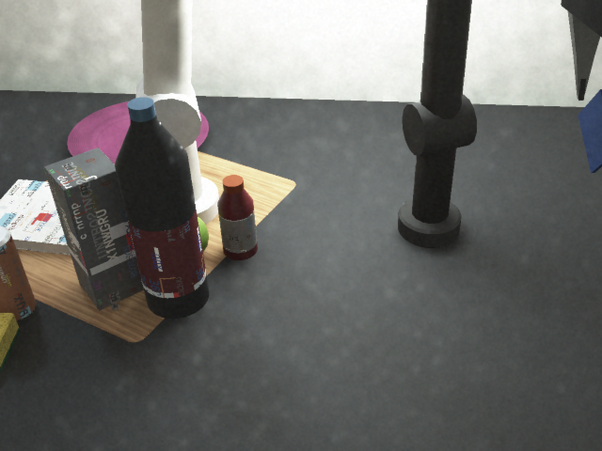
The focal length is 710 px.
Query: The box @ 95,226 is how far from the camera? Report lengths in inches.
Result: 37.0 inches
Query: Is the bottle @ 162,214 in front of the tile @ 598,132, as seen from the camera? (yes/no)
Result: no
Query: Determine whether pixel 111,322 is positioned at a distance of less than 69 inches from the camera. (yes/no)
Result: yes
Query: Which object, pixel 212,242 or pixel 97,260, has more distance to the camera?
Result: pixel 212,242
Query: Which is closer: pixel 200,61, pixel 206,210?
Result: pixel 206,210
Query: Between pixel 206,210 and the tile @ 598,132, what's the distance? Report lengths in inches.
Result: 25.3 inches
